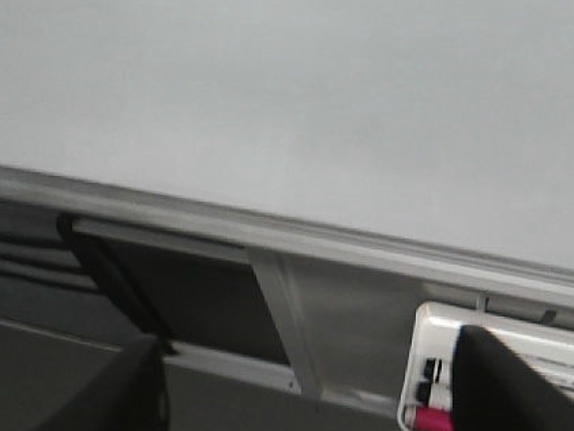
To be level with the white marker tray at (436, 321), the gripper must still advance two hundred seventy-one millimetres.
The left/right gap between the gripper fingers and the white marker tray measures eighty-four millimetres right.
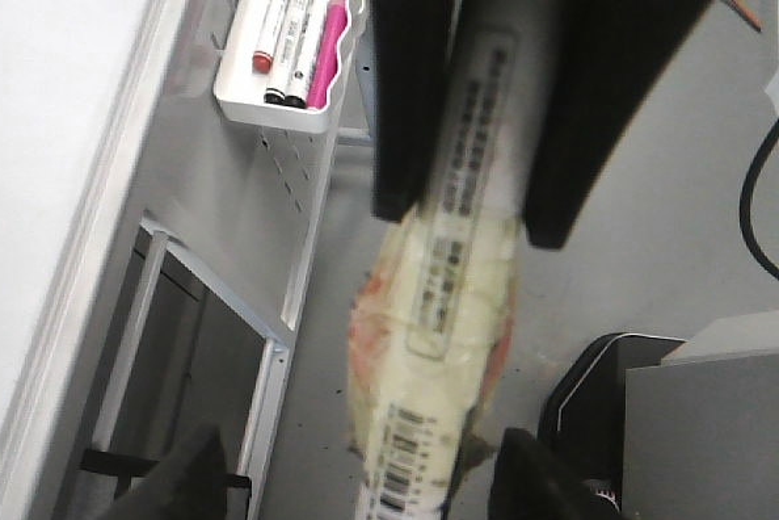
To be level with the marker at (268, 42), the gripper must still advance four hundred eighteen millimetres.
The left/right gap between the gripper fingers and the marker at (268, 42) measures sixty-two millimetres left.
